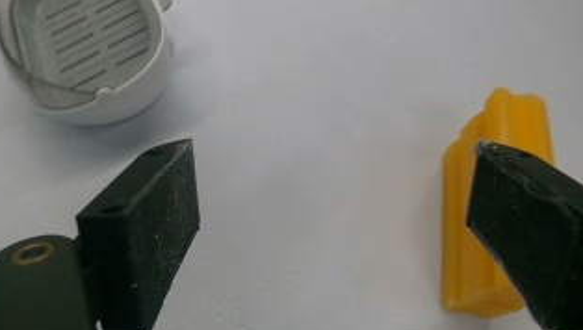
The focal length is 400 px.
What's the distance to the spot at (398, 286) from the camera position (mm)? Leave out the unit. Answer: 221
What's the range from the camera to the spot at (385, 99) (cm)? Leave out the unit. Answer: 28.9
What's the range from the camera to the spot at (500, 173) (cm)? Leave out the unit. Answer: 9.2
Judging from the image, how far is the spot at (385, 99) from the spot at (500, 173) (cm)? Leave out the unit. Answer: 20.4
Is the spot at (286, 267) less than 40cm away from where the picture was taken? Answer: yes
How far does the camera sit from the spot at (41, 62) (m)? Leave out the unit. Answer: 0.252
